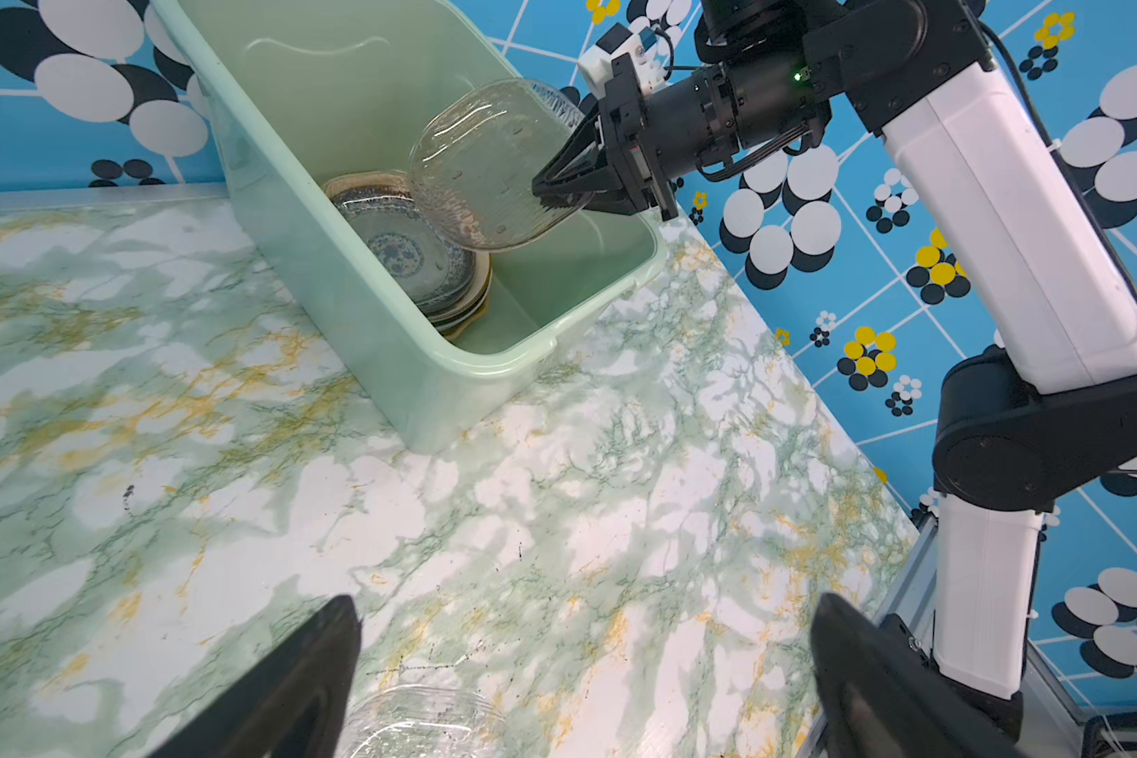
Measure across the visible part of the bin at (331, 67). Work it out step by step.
Physical span ≈ 28.1 cm
Edge pixels: (258, 245), (503, 58)
Span in the image = √((503 − 258)² + (245 − 58)²) = 308 px
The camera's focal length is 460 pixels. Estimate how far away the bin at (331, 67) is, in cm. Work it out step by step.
Depth = focal length × physical span / span in the image = 460 × 28.1 / 308 = 42.0 cm
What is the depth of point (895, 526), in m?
0.659
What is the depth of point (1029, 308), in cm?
28.7
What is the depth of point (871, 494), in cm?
67.2
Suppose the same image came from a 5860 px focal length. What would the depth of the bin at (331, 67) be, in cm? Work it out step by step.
Depth = focal length × physical span / span in the image = 5860 × 28.1 / 308 = 534.6 cm
